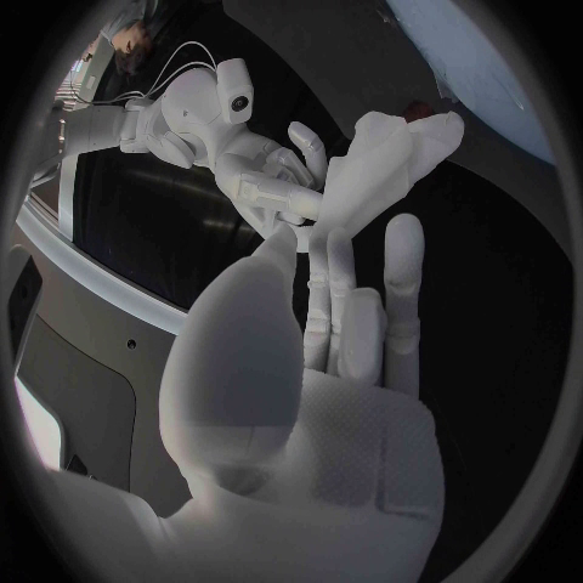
Q1. Which is closest to the camera between the surface at (165, 303) and the surface at (211, 236)?
A1. the surface at (211, 236)

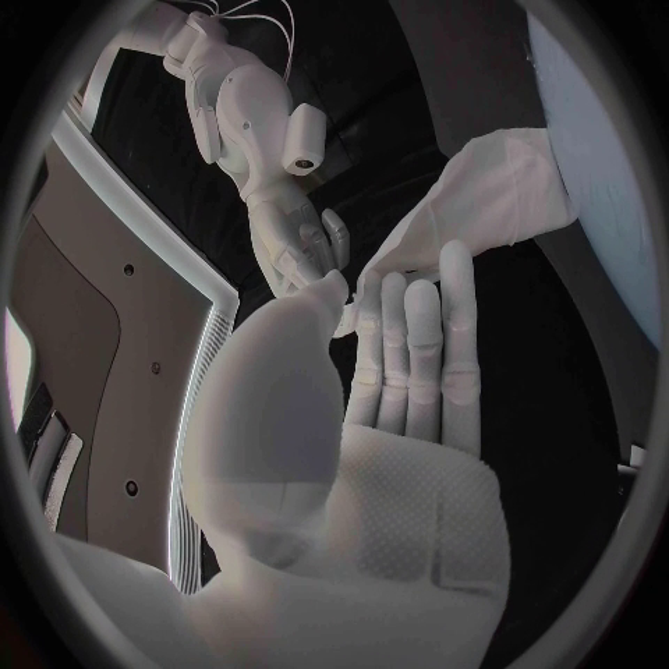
Q2. Which is closest to the camera between the surface at (375, 208) and the surface at (236, 204)?
A2. the surface at (375, 208)

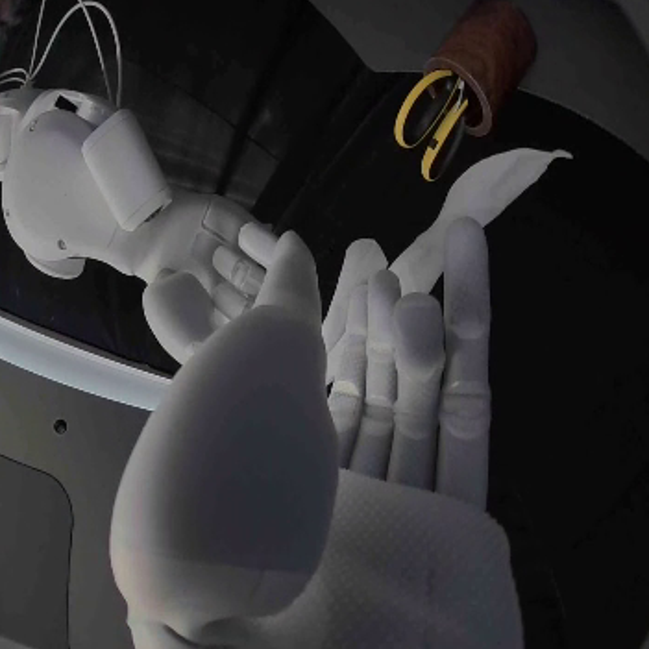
Q3. Which is closest to the camera between the surface at (283, 106) and the surface at (128, 333)?
A3. the surface at (283, 106)

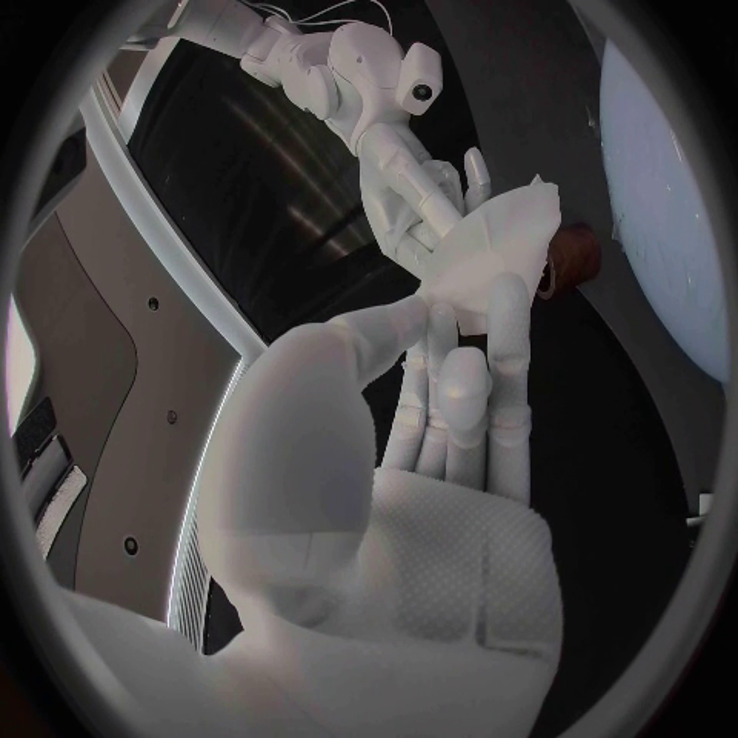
Q4. Which is closest to the camera between the surface at (232, 197) and the surface at (300, 305)?
A4. the surface at (232, 197)

